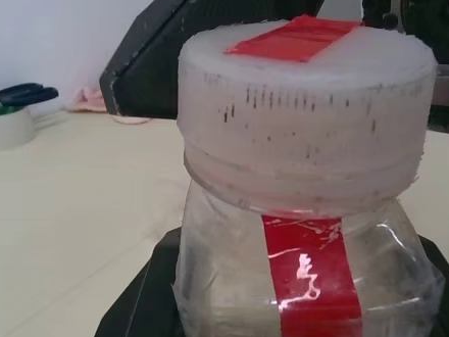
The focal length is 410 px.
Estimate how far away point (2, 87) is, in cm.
59.1
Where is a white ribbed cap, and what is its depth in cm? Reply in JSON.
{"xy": [317, 137], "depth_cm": 5.4}
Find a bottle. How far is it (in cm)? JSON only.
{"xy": [308, 288], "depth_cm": 5.7}
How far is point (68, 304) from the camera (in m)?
0.284
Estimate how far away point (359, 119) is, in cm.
5.4
